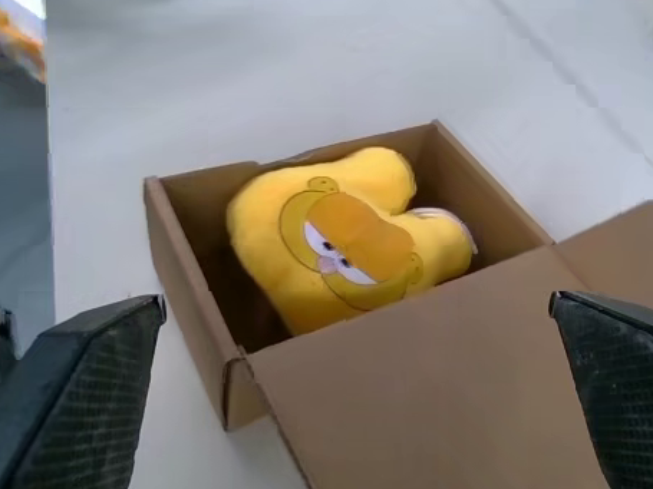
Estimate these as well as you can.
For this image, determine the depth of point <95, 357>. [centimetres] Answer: 7.4 cm or so.
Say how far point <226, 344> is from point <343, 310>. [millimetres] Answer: About 60 mm apart.
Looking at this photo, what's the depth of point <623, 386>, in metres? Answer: Roughly 0.079 m.
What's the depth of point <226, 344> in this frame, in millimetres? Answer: 180 mm from the camera.
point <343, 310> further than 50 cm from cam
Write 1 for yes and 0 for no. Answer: 0
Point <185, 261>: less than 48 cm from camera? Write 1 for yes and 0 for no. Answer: 1
